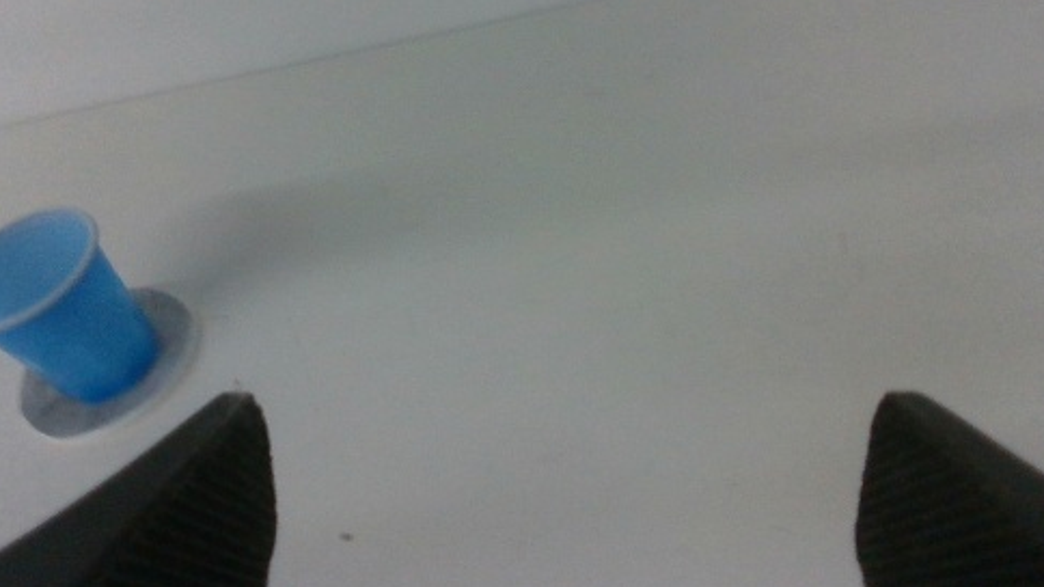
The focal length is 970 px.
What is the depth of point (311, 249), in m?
0.518
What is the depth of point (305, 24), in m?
0.627
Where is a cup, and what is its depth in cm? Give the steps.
Pixel: (37, 294)
Endpoints: (0, 229), (94, 401)
Apparent span = √((94 − 0)² + (401 − 229)²) = 196 px
True span ≈ 9.2 cm
Depth = focal length × true span / apparent span = 970 × 9.2 / 196 = 45.5 cm
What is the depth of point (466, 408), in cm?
41.5
